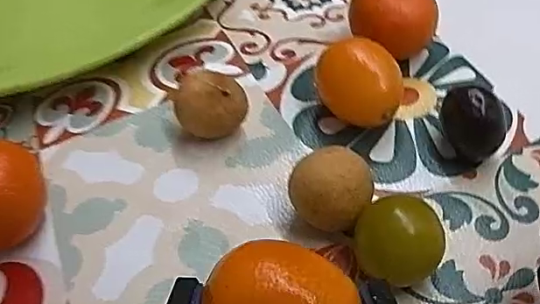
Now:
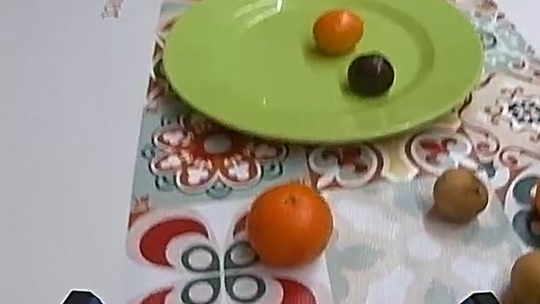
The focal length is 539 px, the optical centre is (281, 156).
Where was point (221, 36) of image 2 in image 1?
out of view
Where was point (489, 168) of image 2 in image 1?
[258, 69]
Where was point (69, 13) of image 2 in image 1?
out of view
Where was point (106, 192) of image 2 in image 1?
out of view
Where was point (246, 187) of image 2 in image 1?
out of view
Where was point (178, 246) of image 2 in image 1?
out of view
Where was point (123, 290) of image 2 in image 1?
out of view
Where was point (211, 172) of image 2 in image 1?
out of view
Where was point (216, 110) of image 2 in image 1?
out of view
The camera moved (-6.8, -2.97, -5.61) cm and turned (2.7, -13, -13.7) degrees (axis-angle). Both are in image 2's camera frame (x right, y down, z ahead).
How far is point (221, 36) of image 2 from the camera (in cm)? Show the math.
In image 1: out of view, so can't triangulate
Depth ≈ 38.9 cm
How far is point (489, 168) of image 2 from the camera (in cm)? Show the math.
In image 1: (258, 69)
Lens distortion: too large to triangulate
Depth ≈ 29.5 cm
